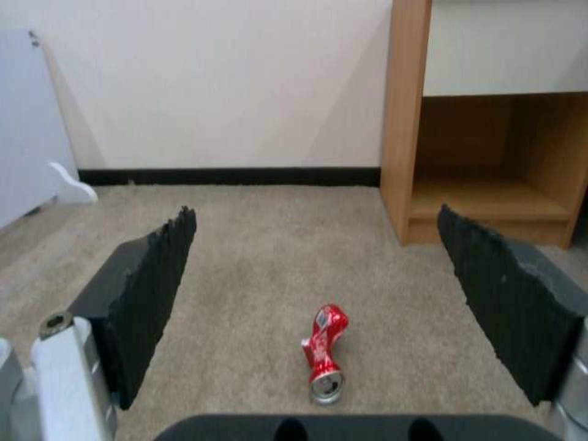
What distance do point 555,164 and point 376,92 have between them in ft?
1.58

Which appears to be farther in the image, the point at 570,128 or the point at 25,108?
the point at 25,108

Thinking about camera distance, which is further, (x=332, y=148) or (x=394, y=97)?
(x=332, y=148)

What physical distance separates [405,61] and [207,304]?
24.14 inches

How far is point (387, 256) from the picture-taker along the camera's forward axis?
72.4 cm

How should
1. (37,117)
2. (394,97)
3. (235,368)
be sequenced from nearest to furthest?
(235,368), (394,97), (37,117)

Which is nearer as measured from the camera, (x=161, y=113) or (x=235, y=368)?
(x=235, y=368)

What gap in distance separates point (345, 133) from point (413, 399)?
0.69 metres

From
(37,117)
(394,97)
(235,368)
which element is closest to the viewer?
(235,368)

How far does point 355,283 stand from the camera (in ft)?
2.15

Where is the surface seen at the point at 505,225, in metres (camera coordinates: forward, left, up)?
(0.720, -0.511, -0.008)

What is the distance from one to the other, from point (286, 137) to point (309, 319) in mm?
566

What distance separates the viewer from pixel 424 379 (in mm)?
471

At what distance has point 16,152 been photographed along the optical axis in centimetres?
89.3

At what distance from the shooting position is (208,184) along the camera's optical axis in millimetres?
1090

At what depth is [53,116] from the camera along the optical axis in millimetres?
1014

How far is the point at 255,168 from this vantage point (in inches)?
41.59

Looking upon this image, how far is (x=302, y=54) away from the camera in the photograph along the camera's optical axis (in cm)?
91.7

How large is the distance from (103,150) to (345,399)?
1.09 metres

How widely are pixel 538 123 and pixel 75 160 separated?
151.6cm

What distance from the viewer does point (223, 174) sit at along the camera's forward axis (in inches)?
42.32

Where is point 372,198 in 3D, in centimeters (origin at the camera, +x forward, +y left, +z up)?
(96.2, -25.1, 5.3)

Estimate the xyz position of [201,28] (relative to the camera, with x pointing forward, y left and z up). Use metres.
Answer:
(0.919, 0.291, 0.447)
